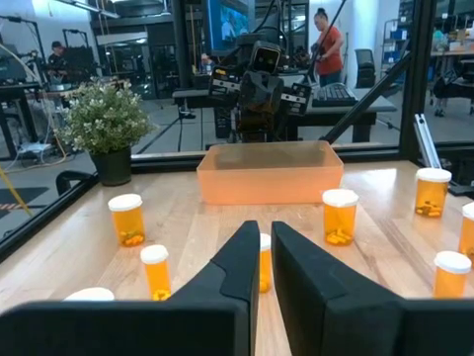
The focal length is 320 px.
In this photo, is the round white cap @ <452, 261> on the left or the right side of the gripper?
Right.
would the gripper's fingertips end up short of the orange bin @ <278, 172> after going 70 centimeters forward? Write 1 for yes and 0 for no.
0
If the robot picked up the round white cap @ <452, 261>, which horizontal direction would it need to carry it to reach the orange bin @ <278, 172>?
Left.
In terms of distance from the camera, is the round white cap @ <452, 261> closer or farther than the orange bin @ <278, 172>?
Closer.
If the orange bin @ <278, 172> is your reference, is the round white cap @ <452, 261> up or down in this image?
Down.
